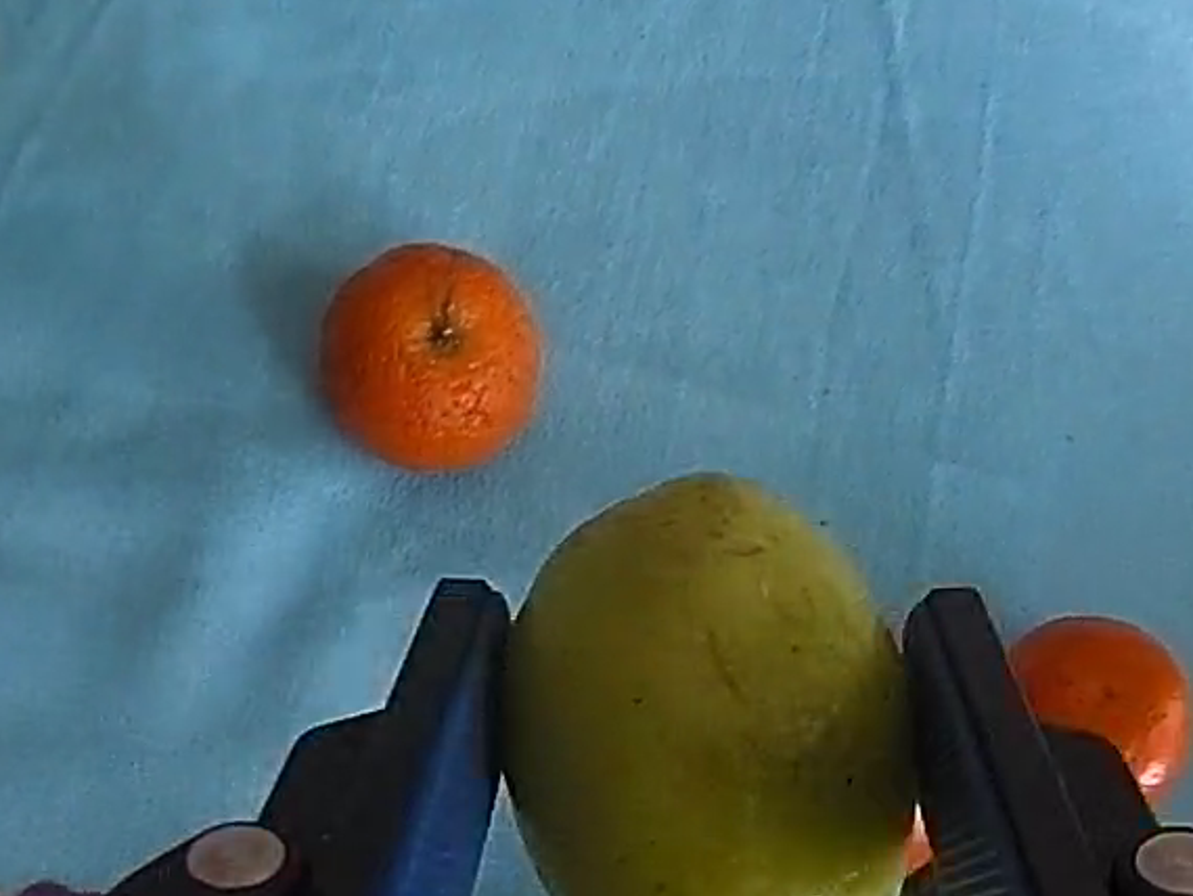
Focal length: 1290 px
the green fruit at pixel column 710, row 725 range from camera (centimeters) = 10
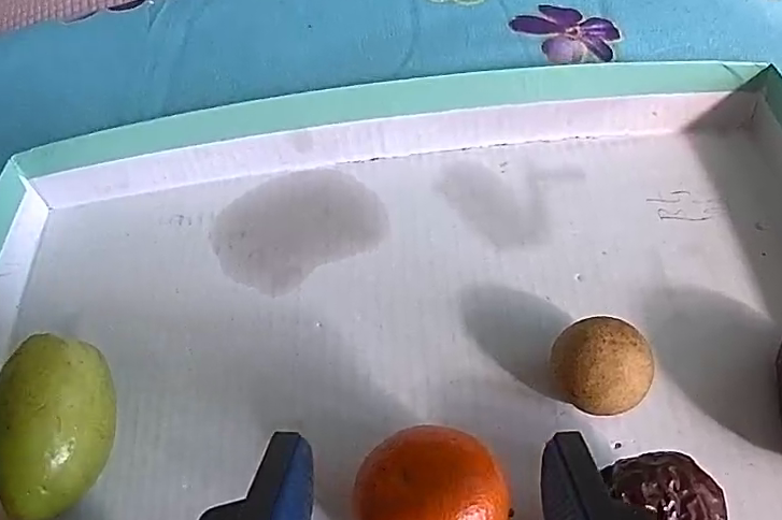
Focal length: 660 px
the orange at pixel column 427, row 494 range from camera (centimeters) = 13
